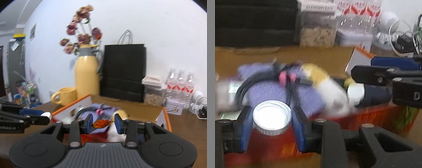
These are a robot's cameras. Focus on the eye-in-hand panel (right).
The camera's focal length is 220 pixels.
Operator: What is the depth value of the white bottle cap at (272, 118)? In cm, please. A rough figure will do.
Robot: about 14 cm
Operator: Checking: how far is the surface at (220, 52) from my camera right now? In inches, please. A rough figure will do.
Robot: about 15 in
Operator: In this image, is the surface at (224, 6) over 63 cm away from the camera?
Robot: nope
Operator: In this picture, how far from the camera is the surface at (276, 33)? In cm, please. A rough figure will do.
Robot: about 55 cm
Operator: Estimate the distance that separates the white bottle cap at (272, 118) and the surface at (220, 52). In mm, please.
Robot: about 291 mm
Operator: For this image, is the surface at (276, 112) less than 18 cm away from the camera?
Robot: yep
